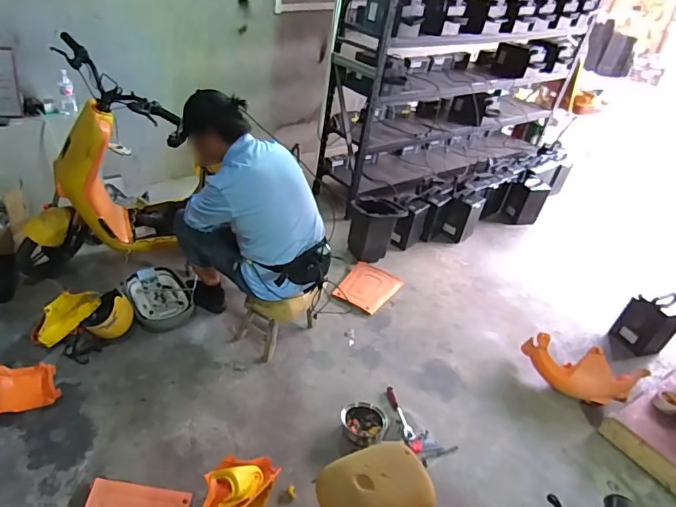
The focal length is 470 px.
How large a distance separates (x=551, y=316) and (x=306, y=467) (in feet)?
5.277

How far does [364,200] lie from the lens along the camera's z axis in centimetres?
260.8

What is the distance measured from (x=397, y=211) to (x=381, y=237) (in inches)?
6.99

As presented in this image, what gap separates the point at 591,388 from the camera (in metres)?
2.088

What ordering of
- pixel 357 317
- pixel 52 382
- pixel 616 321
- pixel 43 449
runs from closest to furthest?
pixel 43 449 < pixel 52 382 < pixel 357 317 < pixel 616 321

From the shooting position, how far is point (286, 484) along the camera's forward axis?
156.5 cm

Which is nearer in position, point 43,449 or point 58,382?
point 43,449

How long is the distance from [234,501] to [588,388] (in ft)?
4.980

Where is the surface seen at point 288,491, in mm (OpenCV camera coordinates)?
(-174, 803, 1552)

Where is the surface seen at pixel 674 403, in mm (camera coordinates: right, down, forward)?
(1283, 588, 2011)

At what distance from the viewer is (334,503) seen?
4.441 feet

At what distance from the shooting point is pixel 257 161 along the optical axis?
1.655 metres

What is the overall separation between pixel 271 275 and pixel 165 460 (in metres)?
0.759

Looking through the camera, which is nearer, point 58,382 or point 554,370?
point 58,382

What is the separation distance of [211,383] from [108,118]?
3.725 feet

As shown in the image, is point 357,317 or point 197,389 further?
point 357,317

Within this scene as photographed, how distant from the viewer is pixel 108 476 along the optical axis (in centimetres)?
148.0

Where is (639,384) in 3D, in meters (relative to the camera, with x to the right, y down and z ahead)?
(1.288, 0.579, 2.245)

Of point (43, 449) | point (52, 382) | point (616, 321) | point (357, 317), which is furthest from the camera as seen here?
point (616, 321)

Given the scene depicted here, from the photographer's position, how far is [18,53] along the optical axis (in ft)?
7.017

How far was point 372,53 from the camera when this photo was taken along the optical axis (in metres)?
2.639

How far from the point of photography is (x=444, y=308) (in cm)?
251.3

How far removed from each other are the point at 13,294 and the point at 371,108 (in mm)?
2048
